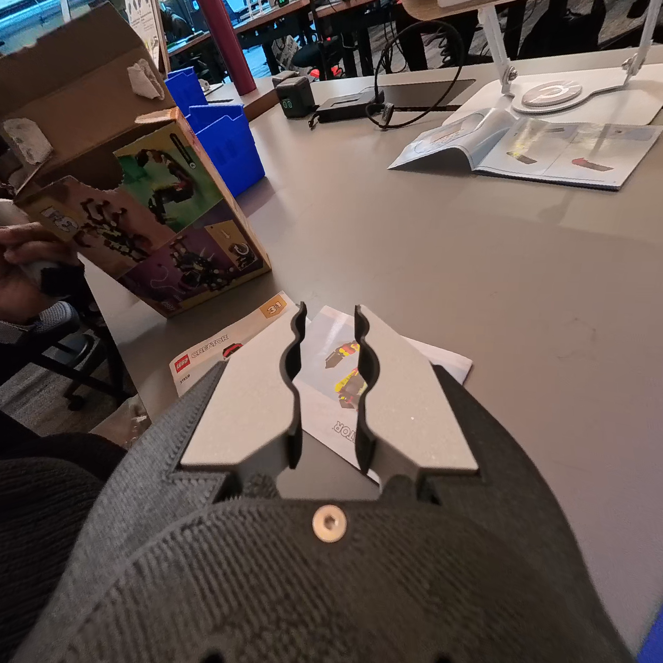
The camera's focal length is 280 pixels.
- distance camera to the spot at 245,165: 46.4 cm
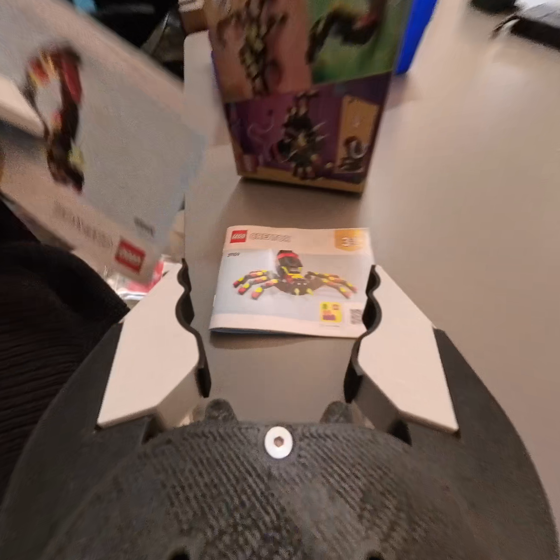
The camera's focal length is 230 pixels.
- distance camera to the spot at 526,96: 29.6 cm
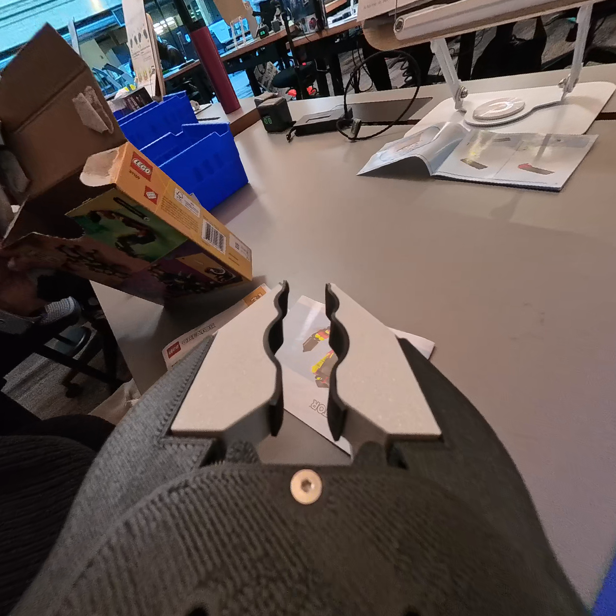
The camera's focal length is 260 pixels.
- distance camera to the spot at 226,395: 7.2 cm
